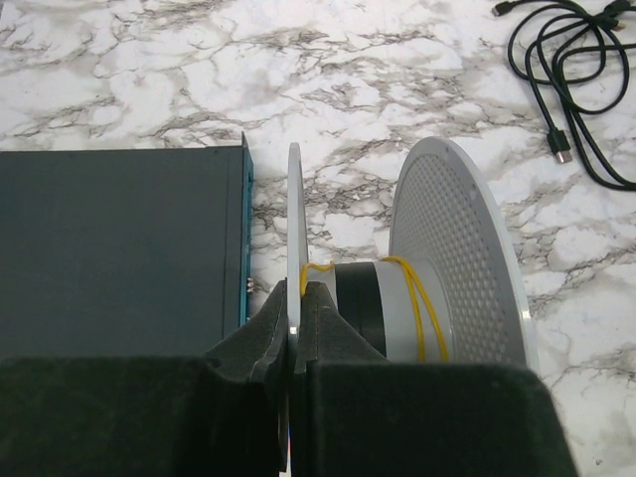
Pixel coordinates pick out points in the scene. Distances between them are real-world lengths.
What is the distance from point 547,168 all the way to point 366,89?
0.243 metres

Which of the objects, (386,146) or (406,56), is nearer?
(386,146)

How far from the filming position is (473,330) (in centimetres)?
13.8

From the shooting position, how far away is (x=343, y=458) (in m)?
0.030

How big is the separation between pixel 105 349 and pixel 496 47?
59.0cm

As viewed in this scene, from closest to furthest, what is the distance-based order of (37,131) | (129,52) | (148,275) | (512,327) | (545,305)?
(512,327), (148,275), (545,305), (37,131), (129,52)

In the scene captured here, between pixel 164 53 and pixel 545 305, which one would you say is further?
pixel 164 53

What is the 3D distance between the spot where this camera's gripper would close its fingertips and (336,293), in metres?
0.024

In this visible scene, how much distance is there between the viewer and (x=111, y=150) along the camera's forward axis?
41.7 cm

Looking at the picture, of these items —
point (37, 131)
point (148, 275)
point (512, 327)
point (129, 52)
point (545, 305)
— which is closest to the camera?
point (512, 327)

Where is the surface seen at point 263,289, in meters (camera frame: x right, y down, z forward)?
(-0.062, 0.051, 0.426)

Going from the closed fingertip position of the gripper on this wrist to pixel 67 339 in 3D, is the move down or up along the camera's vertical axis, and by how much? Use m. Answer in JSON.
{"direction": "down", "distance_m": 0.073}

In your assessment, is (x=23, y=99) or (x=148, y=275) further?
(x=23, y=99)

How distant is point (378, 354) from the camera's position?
0.082 metres

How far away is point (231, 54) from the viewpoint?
1.660ft

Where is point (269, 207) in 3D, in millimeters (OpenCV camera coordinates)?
(-59, -42, 451)

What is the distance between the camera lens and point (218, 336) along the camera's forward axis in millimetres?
371

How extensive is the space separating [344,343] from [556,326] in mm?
425

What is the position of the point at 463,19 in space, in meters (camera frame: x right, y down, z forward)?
(0.196, -0.307, 0.529)

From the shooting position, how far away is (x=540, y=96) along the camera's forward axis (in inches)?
19.00

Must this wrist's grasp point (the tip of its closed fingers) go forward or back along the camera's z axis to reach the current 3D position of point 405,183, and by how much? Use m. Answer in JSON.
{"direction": "forward", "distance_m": 0.063}

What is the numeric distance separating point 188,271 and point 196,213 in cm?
6.2

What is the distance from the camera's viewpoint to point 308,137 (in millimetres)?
476

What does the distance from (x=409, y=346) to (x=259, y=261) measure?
292 millimetres

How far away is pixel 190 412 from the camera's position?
0.032 metres

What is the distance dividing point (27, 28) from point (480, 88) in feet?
1.971

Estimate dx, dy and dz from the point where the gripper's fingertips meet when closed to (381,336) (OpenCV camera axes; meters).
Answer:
(0.032, 0.020, 0.014)
